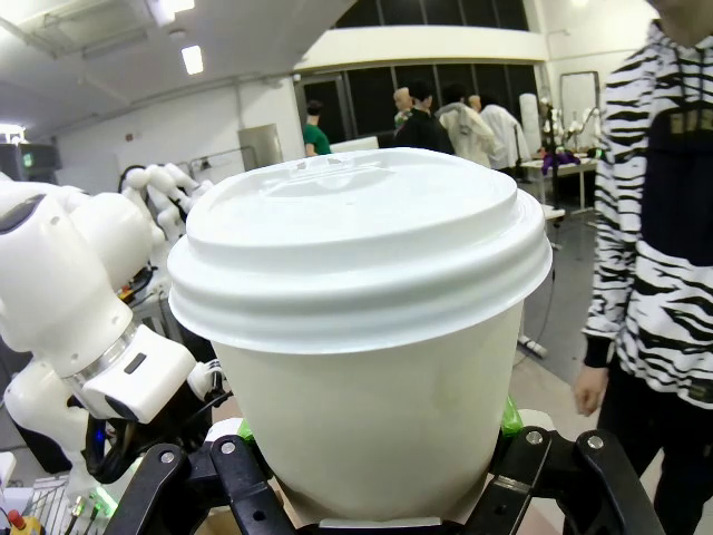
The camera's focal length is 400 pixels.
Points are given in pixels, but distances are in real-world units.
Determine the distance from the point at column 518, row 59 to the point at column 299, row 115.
14.6 ft
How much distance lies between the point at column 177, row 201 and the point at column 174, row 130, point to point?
12.9 ft
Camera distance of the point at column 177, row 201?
8.0 ft
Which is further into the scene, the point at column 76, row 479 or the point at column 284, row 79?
the point at column 284, row 79
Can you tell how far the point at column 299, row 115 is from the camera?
20.1 ft
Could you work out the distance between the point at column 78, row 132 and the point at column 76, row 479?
20.7 ft
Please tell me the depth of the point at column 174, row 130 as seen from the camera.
18.2 ft
